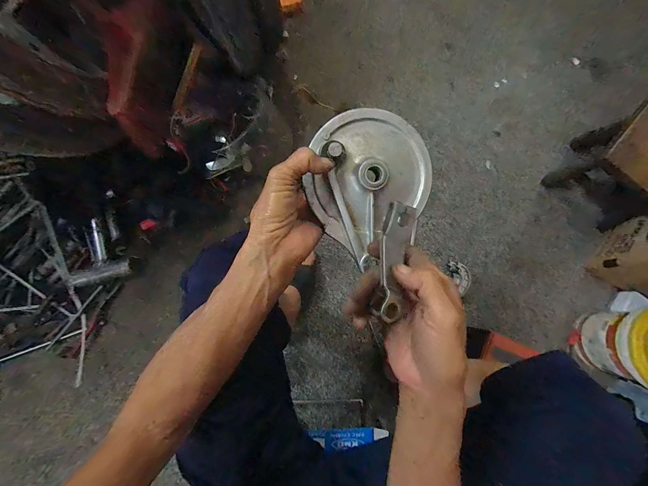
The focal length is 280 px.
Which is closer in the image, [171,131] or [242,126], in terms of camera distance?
[171,131]

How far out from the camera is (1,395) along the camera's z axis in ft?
2.37

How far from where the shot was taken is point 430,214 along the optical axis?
0.81 metres

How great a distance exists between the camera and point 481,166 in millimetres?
831

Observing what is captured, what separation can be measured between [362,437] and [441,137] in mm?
821

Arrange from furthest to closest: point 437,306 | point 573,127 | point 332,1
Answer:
point 332,1 → point 573,127 → point 437,306

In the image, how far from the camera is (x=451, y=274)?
0.74 meters

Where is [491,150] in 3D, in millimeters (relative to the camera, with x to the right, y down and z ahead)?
(505, -278, 843)

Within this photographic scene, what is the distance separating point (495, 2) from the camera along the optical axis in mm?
958

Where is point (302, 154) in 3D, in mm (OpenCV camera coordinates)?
(-19, -78, 246)

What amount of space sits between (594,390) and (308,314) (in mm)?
745

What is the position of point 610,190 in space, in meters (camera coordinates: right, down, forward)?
(0.782, -0.143, 0.764)

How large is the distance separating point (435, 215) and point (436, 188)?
0.09m

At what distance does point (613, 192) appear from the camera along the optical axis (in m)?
0.76

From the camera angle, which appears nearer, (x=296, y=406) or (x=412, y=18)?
(x=296, y=406)

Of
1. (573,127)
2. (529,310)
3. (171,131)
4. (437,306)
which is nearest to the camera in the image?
(437,306)

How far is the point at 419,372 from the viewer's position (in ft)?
0.72

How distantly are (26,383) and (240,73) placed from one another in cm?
98.8

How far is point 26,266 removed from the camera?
0.76 meters

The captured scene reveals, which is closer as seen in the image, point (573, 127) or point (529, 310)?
point (529, 310)

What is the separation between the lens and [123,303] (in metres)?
0.78

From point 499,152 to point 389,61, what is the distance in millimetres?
455

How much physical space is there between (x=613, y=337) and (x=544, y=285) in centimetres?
16.7
